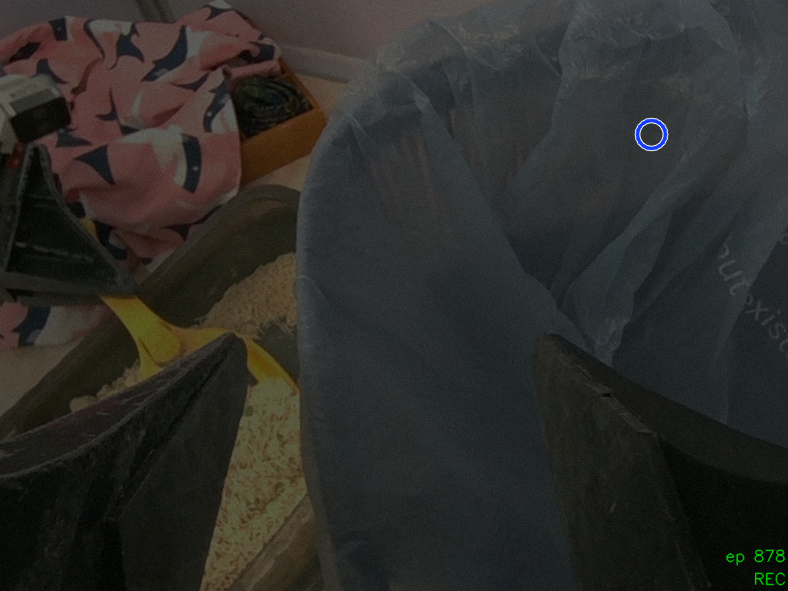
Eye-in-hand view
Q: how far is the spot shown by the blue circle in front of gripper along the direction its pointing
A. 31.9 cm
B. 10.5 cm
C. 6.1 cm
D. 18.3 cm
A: B
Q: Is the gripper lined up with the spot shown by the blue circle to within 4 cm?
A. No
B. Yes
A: A
